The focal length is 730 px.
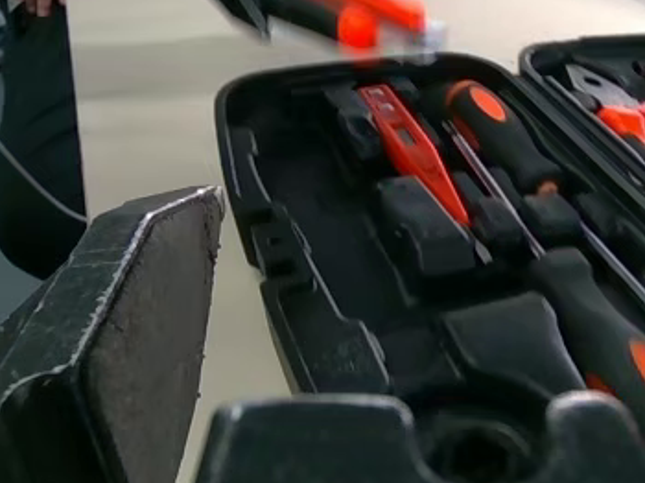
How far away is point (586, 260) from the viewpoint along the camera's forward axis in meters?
0.23

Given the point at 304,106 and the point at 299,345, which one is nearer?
the point at 299,345

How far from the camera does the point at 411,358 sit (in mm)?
220

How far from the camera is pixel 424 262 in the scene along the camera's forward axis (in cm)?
24.4

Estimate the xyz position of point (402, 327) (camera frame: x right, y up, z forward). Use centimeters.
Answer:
(2.6, -2.7, 23.6)

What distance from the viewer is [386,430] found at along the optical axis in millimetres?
51

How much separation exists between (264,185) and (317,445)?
0.24 metres

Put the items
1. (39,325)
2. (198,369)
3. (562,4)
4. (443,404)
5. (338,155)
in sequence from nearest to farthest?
(39,325) → (198,369) → (443,404) → (338,155) → (562,4)

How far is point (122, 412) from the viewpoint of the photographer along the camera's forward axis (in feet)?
0.22

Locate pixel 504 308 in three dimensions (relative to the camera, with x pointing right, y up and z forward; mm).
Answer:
(56, -21, 223)

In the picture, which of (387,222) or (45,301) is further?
(387,222)

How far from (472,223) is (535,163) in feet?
0.15

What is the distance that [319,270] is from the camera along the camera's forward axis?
0.26 meters

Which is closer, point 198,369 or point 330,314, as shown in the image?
point 198,369

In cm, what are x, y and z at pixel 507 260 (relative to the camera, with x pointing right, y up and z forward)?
(6.5, -0.7, 25.0)

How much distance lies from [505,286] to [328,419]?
0.21m

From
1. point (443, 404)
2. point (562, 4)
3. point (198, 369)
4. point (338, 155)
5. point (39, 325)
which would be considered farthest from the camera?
point (562, 4)

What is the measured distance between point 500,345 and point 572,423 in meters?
0.17

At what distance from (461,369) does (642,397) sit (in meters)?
0.05

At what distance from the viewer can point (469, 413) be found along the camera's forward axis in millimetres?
207

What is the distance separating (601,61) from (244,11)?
19.2 cm

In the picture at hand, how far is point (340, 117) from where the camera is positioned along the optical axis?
30.7 centimetres

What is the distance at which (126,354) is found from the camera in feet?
0.22
